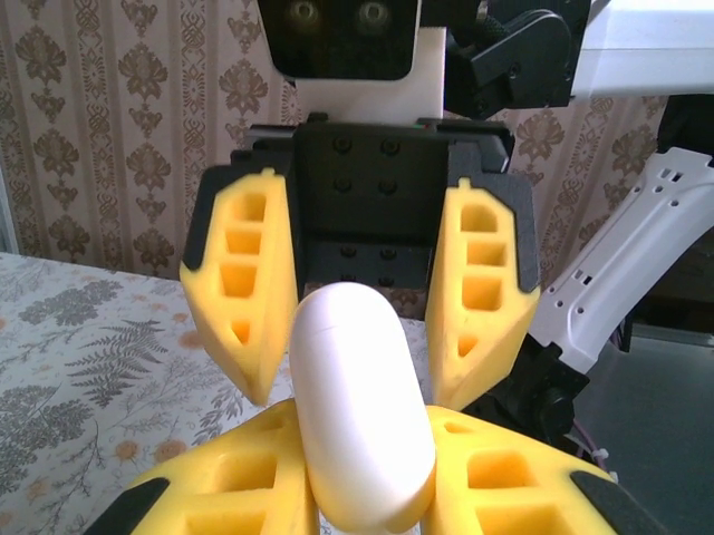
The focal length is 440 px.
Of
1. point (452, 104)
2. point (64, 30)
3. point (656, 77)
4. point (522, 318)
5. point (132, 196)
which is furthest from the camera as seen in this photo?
point (132, 196)

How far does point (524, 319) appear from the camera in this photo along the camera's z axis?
11.3 centimetres

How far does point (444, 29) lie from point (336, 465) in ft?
0.391

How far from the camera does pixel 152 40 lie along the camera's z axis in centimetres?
58.0

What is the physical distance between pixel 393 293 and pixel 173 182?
39.0cm

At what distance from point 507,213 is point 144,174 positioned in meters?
0.665

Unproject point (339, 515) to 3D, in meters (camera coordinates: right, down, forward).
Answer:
(-0.003, 0.036, 0.064)

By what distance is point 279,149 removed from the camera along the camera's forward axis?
15.2cm

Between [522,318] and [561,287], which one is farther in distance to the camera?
[561,287]

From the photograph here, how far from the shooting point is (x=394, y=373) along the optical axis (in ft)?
0.225

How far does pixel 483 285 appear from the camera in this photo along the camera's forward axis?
0.386 ft

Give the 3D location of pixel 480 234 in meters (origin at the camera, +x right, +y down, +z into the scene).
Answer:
(0.034, -0.010, 0.123)

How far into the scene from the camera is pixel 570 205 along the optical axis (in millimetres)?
660

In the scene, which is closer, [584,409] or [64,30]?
[584,409]

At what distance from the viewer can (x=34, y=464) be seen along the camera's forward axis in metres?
0.370

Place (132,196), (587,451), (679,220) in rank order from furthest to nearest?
(132,196)
(587,451)
(679,220)

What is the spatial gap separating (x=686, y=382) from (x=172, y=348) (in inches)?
28.43

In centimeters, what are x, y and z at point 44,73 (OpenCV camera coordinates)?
(-44.7, -27.5, 60.6)

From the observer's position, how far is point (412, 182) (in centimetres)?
15.4

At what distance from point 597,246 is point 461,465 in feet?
1.185

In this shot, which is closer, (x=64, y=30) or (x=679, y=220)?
(x=679, y=220)

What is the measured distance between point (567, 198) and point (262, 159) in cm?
62.3

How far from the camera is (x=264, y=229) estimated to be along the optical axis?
4.91 inches
